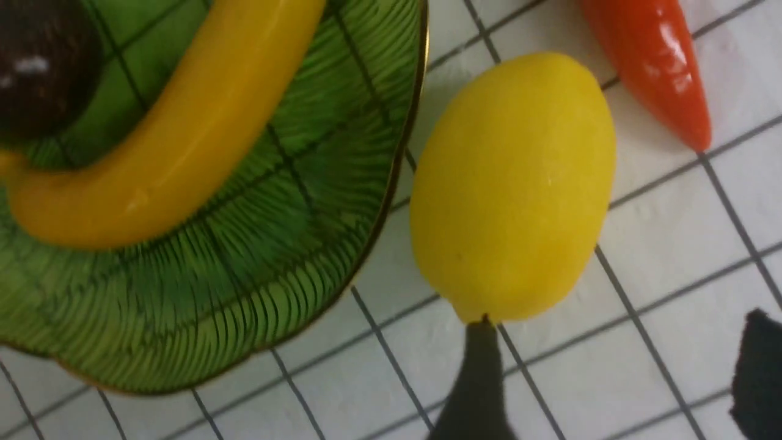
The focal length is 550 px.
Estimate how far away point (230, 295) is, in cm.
25.1
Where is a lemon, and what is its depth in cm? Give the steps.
Position in the image: (514, 183)
Edge pixels: (488, 316), (538, 54)
Apparent size = sqrt((538 - 488)^2 + (316 - 54)^2) = 267 px
Actual size ≈ 8.6 cm
Depth = focal length * actual size / apparent size = 550 * 8.6 / 267 = 17.7 cm
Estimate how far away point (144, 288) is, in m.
0.27
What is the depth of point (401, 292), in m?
0.24
